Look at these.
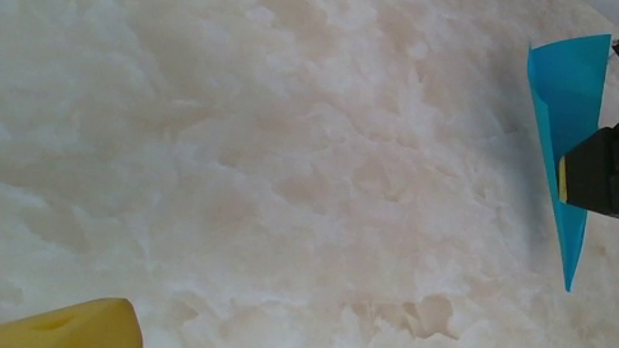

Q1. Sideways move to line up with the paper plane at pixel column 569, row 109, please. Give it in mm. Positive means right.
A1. 141

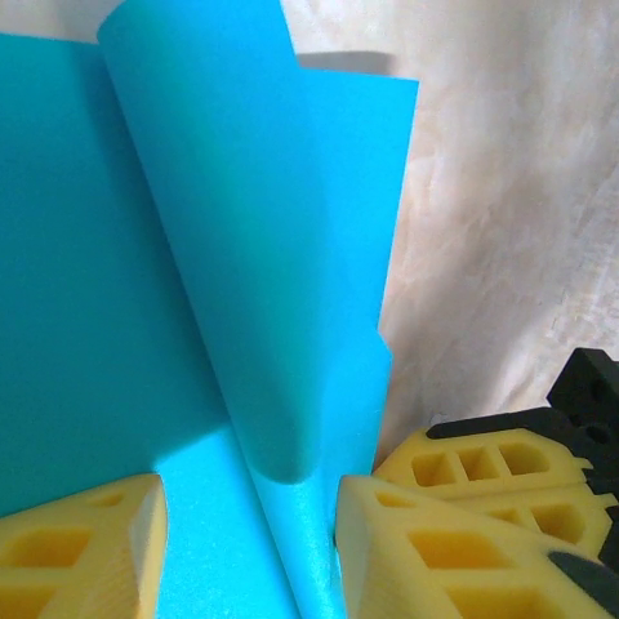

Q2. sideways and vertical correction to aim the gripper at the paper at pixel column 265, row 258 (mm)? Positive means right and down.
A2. (2, -48)

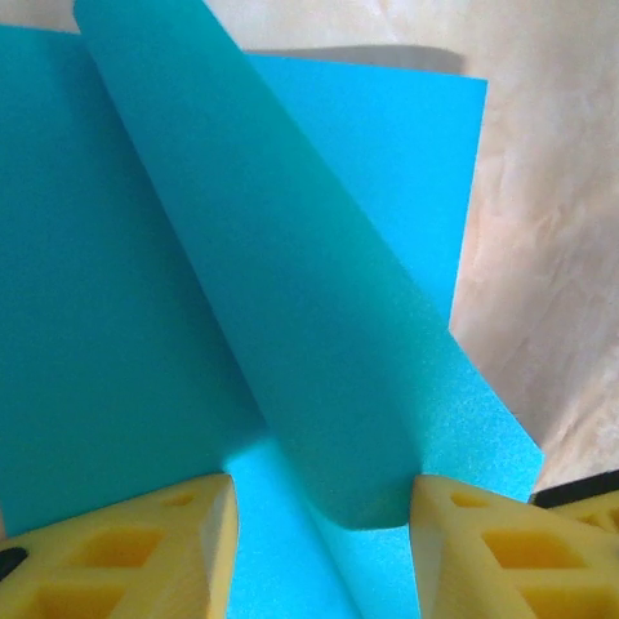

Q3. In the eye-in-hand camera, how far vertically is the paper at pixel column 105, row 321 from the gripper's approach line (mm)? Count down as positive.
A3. -41

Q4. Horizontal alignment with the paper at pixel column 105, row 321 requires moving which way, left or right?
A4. left

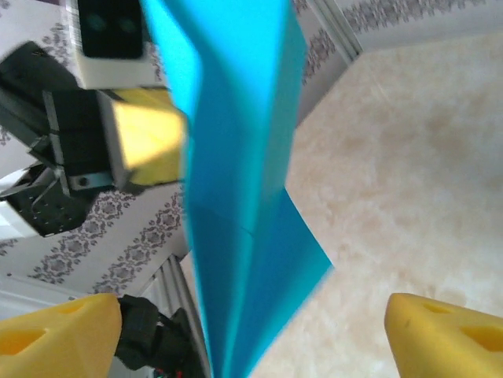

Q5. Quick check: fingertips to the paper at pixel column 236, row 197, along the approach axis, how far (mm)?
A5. 29

